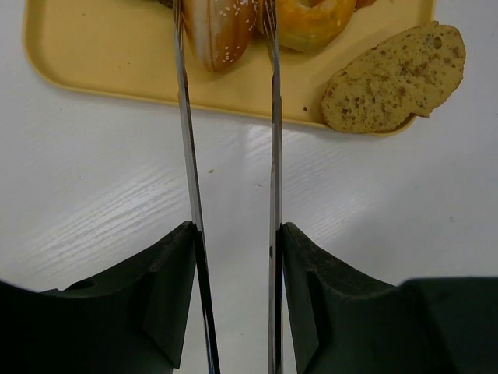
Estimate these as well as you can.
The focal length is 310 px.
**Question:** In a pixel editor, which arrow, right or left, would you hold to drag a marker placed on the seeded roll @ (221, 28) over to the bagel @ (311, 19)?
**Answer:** Right

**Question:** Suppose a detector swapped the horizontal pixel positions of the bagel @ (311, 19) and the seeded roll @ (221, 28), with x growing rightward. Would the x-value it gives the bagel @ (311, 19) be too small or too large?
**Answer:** Too small

